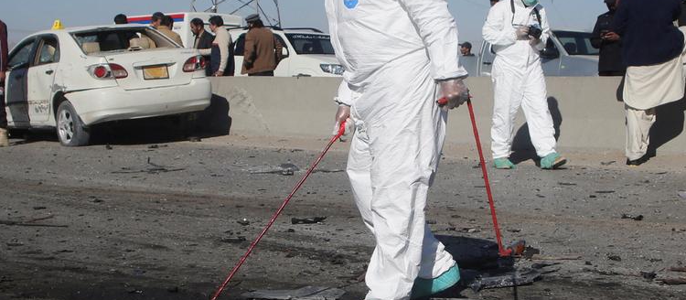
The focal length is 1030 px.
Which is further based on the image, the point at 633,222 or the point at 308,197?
the point at 308,197

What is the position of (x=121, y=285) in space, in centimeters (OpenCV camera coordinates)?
(-116, 71, 546)

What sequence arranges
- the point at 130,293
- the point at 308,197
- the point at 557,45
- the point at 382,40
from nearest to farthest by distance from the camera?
the point at 382,40 → the point at 130,293 → the point at 308,197 → the point at 557,45

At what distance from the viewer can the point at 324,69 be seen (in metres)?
18.3

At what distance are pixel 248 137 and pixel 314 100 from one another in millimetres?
1210

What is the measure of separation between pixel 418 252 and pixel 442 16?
1.03 meters

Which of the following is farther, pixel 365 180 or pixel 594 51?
pixel 594 51

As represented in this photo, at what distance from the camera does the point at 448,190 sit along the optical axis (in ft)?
30.0

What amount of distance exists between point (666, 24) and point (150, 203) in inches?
214

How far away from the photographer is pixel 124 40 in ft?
47.2

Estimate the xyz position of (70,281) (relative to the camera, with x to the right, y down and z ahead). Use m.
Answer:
(-1.45, 0.70, 5.58)

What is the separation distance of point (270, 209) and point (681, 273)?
359cm

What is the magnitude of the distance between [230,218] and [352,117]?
10.3 feet

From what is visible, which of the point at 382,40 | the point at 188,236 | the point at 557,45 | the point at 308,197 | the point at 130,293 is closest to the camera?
the point at 382,40

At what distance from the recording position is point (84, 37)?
46.6 feet

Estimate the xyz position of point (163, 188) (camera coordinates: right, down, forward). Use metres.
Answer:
(-1.68, 0.36, 9.72)

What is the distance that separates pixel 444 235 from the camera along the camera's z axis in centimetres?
683

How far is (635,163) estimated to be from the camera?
35.1 ft

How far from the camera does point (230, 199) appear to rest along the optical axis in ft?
29.1

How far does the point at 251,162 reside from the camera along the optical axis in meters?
11.7

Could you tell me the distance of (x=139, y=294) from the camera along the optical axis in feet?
17.2

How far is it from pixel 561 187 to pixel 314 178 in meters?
2.41

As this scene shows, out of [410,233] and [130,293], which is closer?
[410,233]
